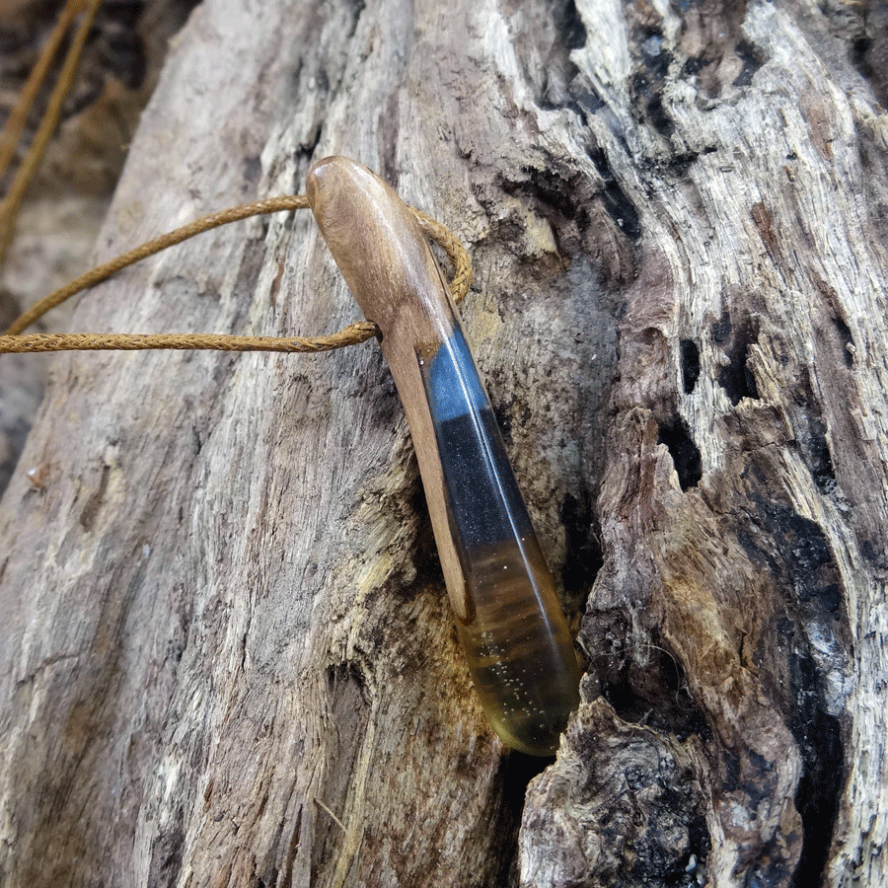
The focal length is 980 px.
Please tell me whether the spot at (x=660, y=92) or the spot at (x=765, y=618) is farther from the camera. the spot at (x=660, y=92)
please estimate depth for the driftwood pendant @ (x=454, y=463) 9.5 centimeters
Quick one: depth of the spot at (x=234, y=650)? 10.0 centimeters
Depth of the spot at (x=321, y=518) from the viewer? 10.2 centimeters
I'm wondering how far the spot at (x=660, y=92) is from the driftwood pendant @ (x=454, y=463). 5.3 centimeters
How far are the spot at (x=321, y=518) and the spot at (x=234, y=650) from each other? 1.6 centimeters
